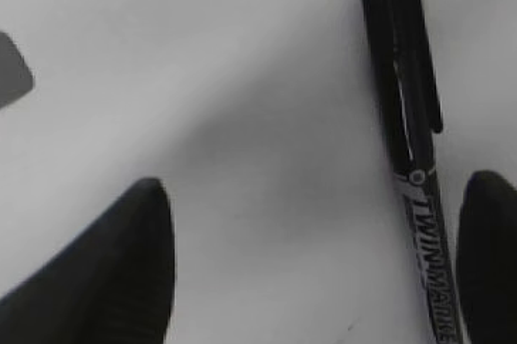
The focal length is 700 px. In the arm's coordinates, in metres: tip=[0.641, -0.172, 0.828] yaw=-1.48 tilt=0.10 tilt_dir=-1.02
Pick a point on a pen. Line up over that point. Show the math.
Pen: pixel (392, 6)
Where the gripper would land: (298, 116)
Error right in the picture ~ 0.020 m
Error up in the picture ~ 0.029 m
Picture right, in the arm's axes = (cos(yaw), sin(yaw)) = (cos(-1.48), sin(-1.48)) = (0.091, -0.996)
Picture up, in the arm's axes = (-sin(yaw), cos(yaw)) = (0.996, 0.091)
Move = error right * picture right + error up * picture up = 0.020 * (0.091, -0.996) + 0.029 * (0.996, 0.091) = (0.031, -0.017) m
Target = tip + move = (0.641, -0.172) + (0.031, -0.017) = (0.672, -0.189) m
Distance to move = sqrt(0.031**2 + (-0.017)**2) = 0.035 m
Lined up before moving (within 0.02 m)? 0.035 >= 0.02, so no
